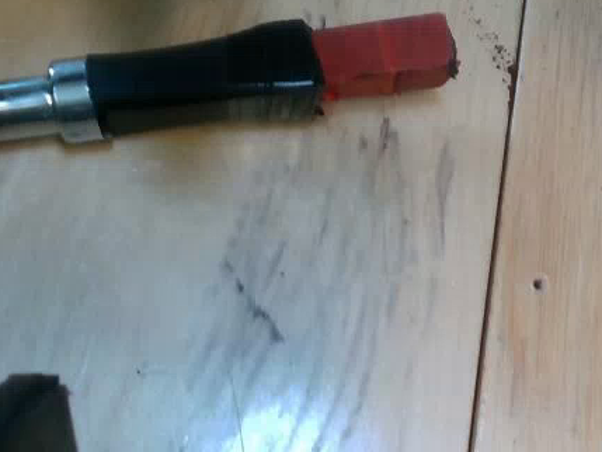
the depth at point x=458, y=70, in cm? 31.0 cm
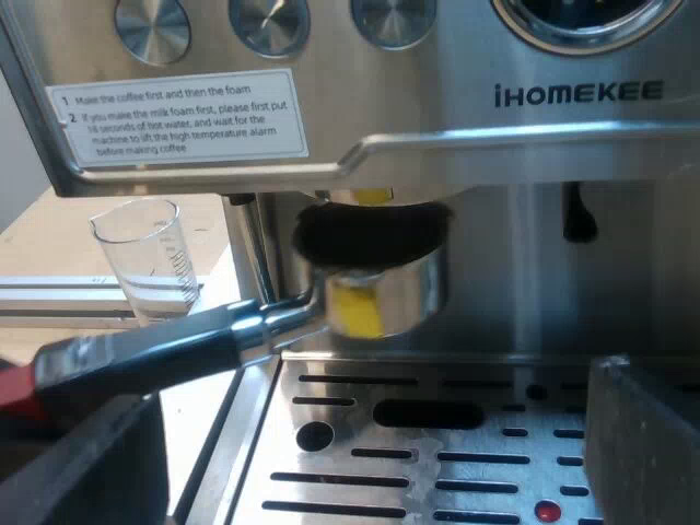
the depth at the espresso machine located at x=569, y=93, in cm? 16.6 cm
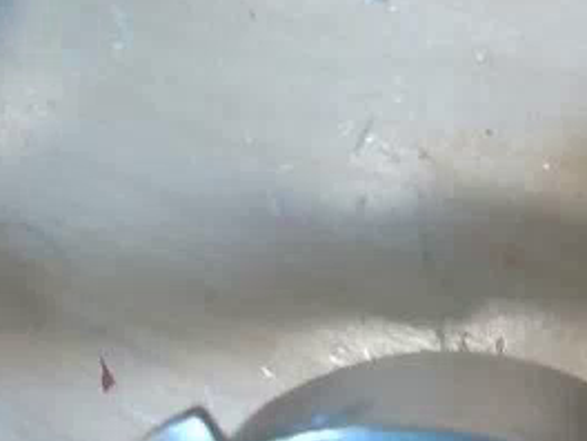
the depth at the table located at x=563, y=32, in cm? 19.5 cm
